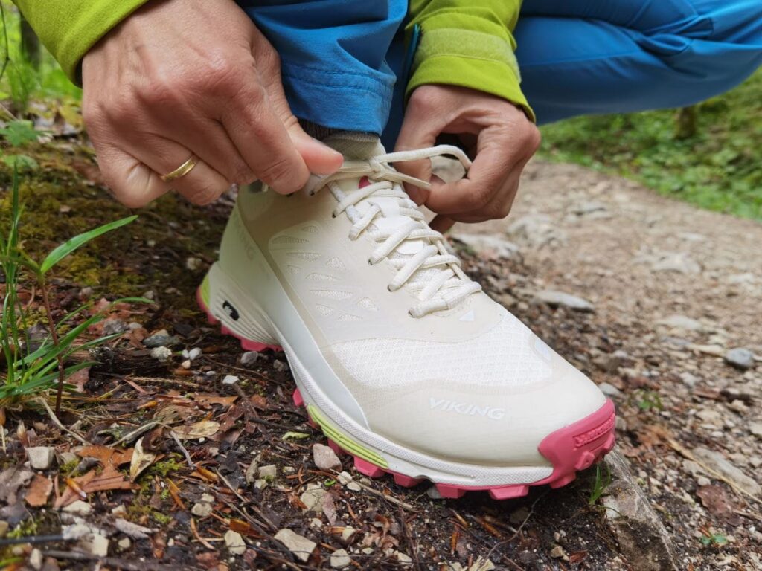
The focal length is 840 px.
[INFO] nearest pick (the spot at <353, 334>, the spot at <650, 36>): the spot at <353, 334>
[INFO] the spot at <132, 361>–the white hiking shoe at <399, 335> distance: 0.126 meters
[INFO] the white hiking shoe at <399, 335> z-depth: 0.372 meters
[INFO] distance the spot at <484, 418> to the spot at <353, 334>: 0.071 meters
[INFO] the spot at <132, 361> depth estimate: 0.390 meters
[INFO] depth at the spot at <484, 418>: 0.348 meters
